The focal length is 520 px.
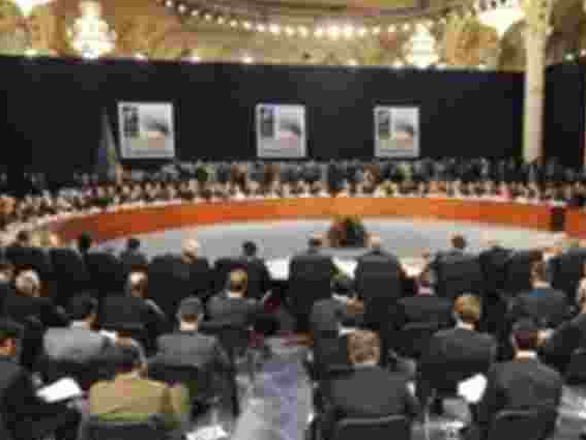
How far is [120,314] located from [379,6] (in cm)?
1888

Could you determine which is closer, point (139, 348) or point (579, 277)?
point (139, 348)

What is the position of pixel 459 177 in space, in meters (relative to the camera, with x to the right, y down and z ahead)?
(5.18, -1.34, 15.84)

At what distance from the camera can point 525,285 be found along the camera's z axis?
6.30m

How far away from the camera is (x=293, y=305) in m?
5.83

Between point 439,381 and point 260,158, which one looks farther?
point 260,158

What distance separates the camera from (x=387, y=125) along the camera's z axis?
1830cm

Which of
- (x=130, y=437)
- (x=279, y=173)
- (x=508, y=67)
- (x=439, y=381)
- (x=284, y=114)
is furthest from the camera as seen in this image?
(x=508, y=67)

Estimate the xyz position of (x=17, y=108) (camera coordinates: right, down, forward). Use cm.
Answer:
(-809, -335, 1586)

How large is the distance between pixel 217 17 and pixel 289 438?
7741 mm

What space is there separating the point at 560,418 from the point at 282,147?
47.9ft

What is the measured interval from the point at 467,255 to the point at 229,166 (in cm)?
1091

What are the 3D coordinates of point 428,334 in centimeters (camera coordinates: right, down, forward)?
(113, 95, 436)

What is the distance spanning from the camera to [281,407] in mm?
4523

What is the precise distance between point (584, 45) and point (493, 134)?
5958 millimetres

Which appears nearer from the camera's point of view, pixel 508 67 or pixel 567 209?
pixel 567 209

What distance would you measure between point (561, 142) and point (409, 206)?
6.47 meters

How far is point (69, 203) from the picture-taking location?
39.2 ft

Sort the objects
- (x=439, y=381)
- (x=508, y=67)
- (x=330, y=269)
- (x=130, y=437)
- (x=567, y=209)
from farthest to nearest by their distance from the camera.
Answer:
(x=508, y=67), (x=567, y=209), (x=330, y=269), (x=439, y=381), (x=130, y=437)

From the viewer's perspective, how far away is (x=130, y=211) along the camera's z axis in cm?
1229

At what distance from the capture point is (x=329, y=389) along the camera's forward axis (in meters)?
3.08

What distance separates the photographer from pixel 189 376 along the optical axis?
12.1 ft

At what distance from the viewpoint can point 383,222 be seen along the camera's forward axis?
13.8 m
